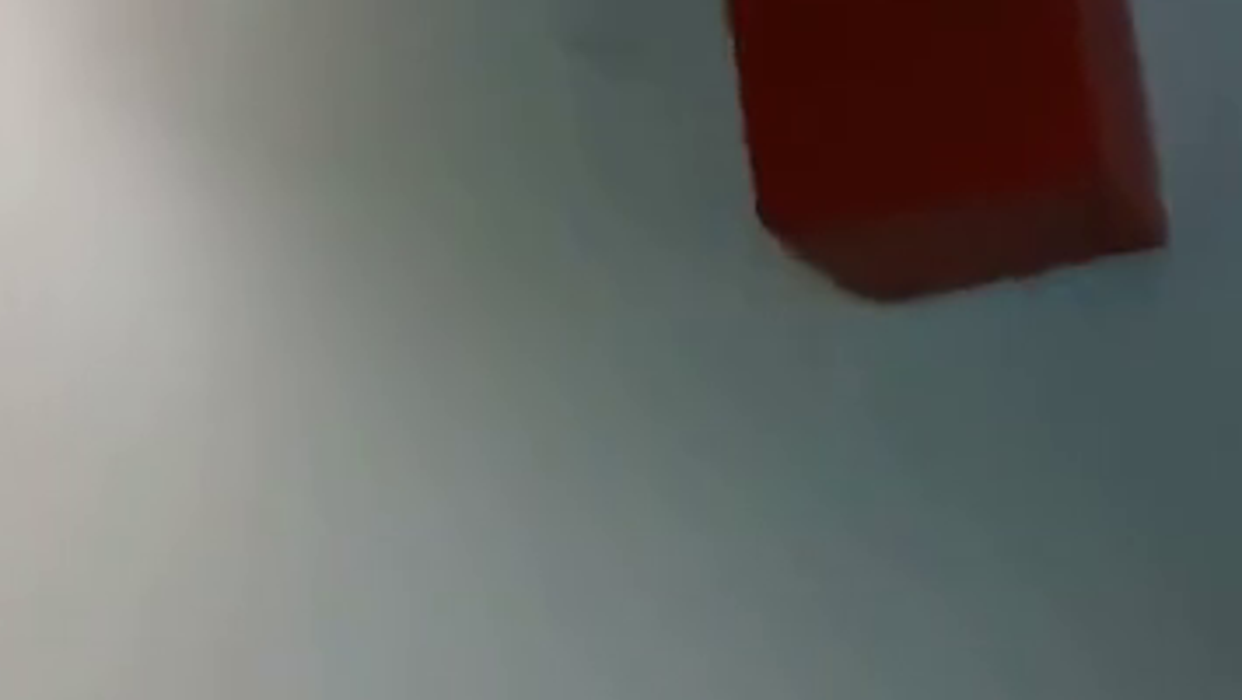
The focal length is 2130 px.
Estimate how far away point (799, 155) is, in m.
0.30
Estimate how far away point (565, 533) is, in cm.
36.5
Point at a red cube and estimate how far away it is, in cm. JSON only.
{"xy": [939, 61], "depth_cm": 29.2}
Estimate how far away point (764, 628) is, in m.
0.35
